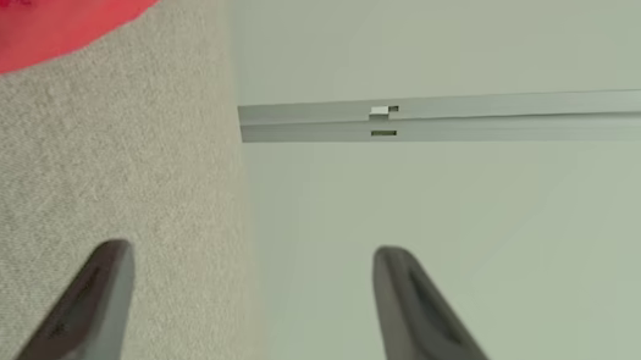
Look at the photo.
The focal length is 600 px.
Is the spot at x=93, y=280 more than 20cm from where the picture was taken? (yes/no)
no
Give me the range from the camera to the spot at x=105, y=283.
9cm
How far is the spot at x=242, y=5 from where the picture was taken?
73cm
